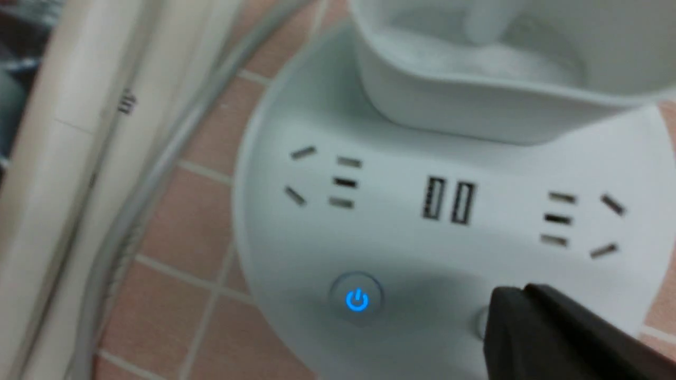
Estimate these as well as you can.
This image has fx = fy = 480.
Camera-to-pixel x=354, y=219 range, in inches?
About 5.6 inches.
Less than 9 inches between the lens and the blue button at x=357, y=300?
Yes.
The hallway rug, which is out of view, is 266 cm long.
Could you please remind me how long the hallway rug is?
266 cm
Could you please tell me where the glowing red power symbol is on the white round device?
The power symbol is actually glowing blue, and it is on the lower left part of the device.
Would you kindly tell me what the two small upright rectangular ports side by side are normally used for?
Charging devices by USB
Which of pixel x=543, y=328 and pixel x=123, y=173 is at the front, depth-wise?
Pixel x=543, y=328.
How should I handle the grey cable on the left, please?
Please move it gently, without pulling hard or bending it sharply.
